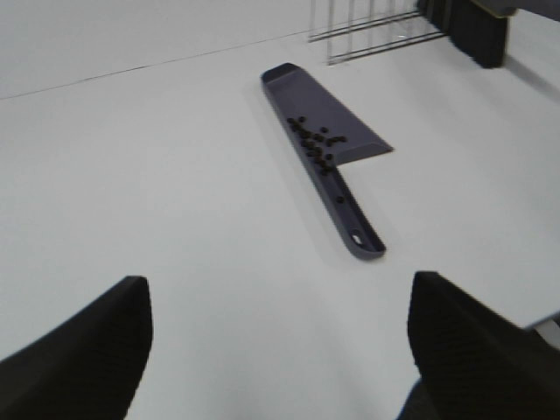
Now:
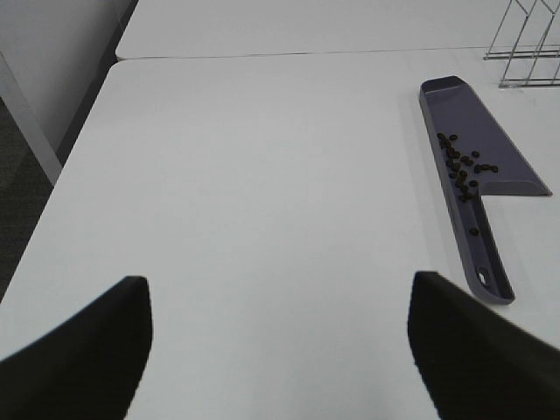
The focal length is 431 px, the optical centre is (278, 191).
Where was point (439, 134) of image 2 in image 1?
[289, 119]
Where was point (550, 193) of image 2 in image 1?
[392, 149]
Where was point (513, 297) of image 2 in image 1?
[385, 248]
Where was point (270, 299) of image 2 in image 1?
[169, 327]
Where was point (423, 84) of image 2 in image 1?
[262, 76]
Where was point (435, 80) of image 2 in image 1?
[272, 70]
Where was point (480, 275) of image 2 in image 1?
[355, 236]
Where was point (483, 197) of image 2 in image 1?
[339, 166]
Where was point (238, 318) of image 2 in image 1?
hidden
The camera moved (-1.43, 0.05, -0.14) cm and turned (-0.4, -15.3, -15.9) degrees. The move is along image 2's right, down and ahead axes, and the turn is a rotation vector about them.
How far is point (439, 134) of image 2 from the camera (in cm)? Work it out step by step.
Same point in image 1: (289, 119)
Lens distortion: small
Corrected for the turn = (289, 119) rotated by (0.4, 15.3, 15.9) degrees = (428, 135)
Disparity in x = 428 - 439 = -11 px
Pixels from centre = 428 - 278 = 150 px
Depth = (focal length * move right - pixels from centre * move ahead) / disparity = (431 * (-1.43) - 150 * (-0.14)) / (-11) = (-616.33 - (-21)) / (-11) = -595.33 / (-11) = 54.1 cm
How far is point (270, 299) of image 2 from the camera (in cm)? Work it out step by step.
Same point in image 1: (169, 327)
Lens distortion: small
Corrected for the turn = (169, 327) rotated by (0.4, 15.3, 15.9) degrees = (254, 300)
Disparity in x = 254 - 270 = -16 px
Pixels from centre = 254 - 278 = -24 px
Depth = (focal length * move right - pixels from centre * move ahead) / disparity = (431 * (-1.43) - (-24) * (-0.14)) / (-16) = (-616.33 - 3.36) / (-16) = -619.69 / (-16) = 38.7 cm
